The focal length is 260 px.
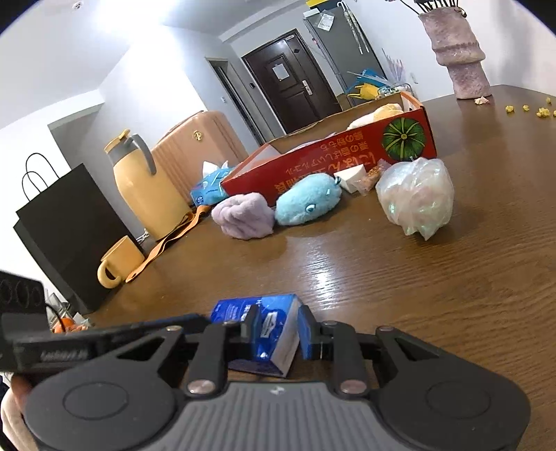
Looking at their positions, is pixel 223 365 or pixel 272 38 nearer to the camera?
pixel 223 365

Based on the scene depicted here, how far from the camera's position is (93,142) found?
2998 millimetres

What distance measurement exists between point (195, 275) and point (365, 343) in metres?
0.300

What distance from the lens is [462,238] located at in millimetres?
162

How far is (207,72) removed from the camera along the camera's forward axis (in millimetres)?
2756

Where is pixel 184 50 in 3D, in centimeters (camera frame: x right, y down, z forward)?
(-119.8, -252.7, 236.2)

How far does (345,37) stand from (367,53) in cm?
31.3

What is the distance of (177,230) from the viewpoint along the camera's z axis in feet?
2.044

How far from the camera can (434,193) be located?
0.152 m

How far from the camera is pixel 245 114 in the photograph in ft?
11.429

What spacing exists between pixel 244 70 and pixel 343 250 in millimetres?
4928

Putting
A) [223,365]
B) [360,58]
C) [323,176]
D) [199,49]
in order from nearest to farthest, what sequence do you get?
[223,365]
[323,176]
[360,58]
[199,49]

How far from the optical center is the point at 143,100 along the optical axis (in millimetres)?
2532

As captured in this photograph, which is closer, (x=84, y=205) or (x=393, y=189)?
(x=393, y=189)

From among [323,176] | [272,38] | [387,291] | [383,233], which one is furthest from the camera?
[272,38]

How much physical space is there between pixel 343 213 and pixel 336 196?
0.025 metres

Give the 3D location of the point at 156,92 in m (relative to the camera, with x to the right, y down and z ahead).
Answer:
(-1.489, -1.922, 2.453)

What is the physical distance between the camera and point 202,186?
0.620 metres

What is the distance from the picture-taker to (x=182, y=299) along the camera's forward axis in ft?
1.022

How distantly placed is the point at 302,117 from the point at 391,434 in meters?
5.018

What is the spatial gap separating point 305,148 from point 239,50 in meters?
5.002

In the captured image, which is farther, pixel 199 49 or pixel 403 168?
pixel 199 49

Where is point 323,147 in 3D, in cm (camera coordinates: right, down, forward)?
(5.7, -13.5, 31.7)
